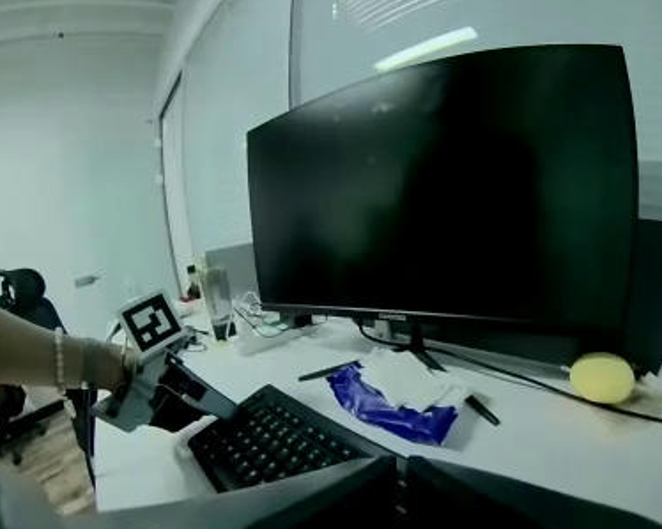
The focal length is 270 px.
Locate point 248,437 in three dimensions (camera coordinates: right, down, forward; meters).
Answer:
(-0.106, 0.193, 0.273)

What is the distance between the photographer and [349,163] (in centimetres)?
40.7

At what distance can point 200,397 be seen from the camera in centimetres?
29.4

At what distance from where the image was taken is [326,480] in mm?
68

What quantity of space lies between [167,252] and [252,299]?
2243mm

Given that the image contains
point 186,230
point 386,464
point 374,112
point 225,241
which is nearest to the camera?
point 386,464

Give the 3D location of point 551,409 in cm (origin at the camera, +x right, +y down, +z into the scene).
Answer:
(27.7, 17.8, 23.0)

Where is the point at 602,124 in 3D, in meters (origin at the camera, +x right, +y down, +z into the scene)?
(0.280, -0.181, 0.195)

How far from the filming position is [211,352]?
25.90 inches

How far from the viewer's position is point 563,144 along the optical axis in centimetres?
22.6

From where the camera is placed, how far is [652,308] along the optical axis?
19.4 cm

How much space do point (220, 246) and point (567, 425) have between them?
1.611 m

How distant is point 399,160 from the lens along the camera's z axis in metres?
0.357

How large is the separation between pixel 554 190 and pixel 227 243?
55.83 inches

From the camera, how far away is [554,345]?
30.8 cm

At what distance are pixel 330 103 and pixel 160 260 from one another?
289.4 centimetres

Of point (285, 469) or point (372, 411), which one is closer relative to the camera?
point (285, 469)

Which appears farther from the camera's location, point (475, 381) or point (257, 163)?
point (257, 163)

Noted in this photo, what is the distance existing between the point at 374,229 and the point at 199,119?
173.4cm

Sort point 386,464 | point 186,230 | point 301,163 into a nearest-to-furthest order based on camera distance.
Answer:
1. point 386,464
2. point 301,163
3. point 186,230

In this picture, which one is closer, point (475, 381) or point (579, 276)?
point (579, 276)

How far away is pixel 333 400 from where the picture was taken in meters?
0.365
